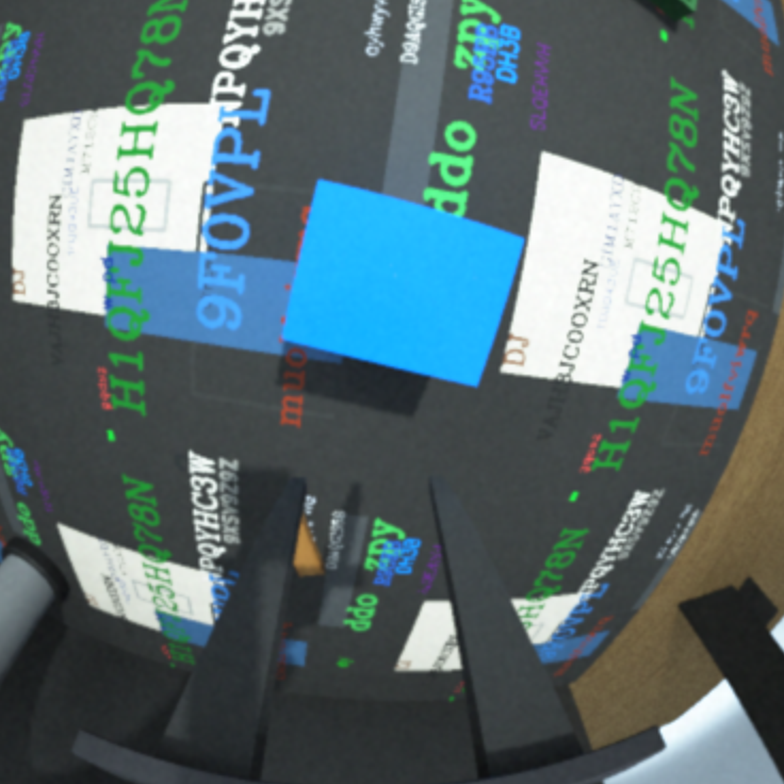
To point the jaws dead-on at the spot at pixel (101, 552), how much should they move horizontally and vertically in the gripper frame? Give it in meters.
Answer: Left 0.242m; down 0.191m
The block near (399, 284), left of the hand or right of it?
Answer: Right
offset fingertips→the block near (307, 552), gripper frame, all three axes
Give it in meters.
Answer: Left 0.041m; down 0.140m; forward 0.087m
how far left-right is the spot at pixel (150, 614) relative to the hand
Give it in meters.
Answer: Left 0.218m
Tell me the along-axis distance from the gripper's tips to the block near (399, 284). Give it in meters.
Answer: 0.042m
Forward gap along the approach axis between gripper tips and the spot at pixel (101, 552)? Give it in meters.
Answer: 0.094m
